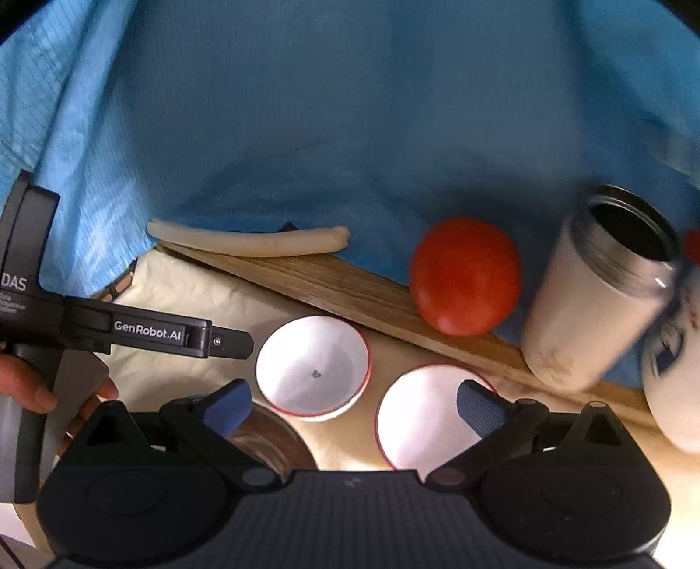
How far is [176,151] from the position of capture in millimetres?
269

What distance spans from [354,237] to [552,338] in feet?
0.541

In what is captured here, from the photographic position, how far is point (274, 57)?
0.185 m

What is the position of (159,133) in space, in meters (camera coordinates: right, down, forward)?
(-0.196, -0.168, 0.252)

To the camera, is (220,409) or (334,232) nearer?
(220,409)

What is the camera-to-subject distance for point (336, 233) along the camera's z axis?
255mm

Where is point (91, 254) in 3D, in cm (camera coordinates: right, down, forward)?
(-30.4, -5.5, 28.5)

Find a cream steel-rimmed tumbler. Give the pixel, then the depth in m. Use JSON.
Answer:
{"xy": [600, 293], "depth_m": 0.120}

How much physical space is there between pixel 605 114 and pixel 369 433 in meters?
0.255

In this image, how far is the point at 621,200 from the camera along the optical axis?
0.377ft

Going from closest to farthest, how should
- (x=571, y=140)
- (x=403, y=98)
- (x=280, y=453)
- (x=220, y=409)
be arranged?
(x=220, y=409) < (x=571, y=140) < (x=403, y=98) < (x=280, y=453)

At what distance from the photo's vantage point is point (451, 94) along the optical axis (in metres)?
0.151

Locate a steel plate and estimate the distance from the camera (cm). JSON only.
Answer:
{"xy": [271, 442], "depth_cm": 20.6}

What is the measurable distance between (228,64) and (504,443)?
0.292 m

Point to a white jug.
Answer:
(674,381)

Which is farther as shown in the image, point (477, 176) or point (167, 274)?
point (167, 274)

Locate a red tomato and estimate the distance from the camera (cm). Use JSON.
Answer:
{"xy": [466, 276], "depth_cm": 17.6}

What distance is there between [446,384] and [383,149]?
0.171 metres

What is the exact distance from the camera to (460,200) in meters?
0.195

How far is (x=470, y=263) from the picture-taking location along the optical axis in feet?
0.571

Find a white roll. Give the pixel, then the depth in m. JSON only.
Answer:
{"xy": [250, 241], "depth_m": 0.270}

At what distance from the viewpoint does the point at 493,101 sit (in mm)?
140

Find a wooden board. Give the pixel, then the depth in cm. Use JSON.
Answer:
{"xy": [350, 289], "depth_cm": 24.4}
